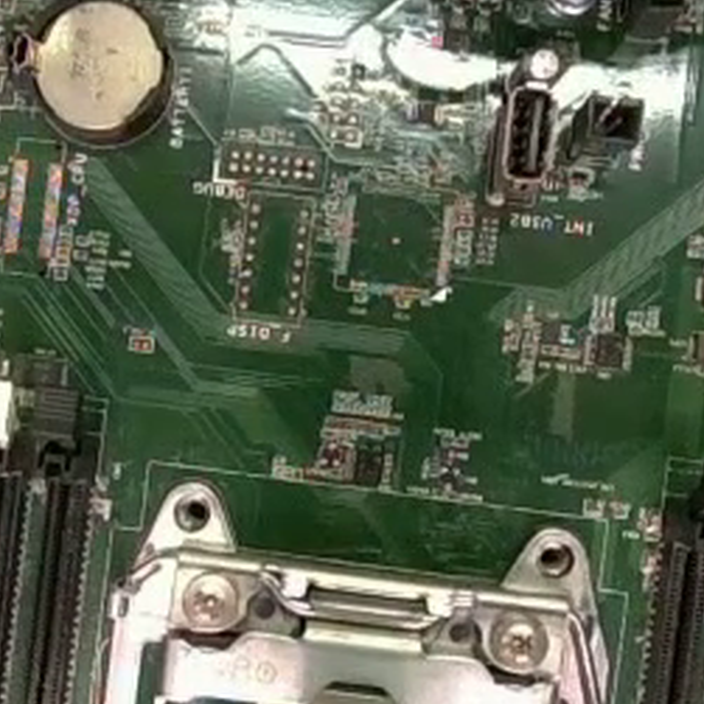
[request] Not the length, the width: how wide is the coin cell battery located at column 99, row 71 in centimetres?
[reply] Around 2.1 cm.
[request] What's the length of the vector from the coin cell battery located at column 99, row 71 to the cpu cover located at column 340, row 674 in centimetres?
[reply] Around 9.8 cm.
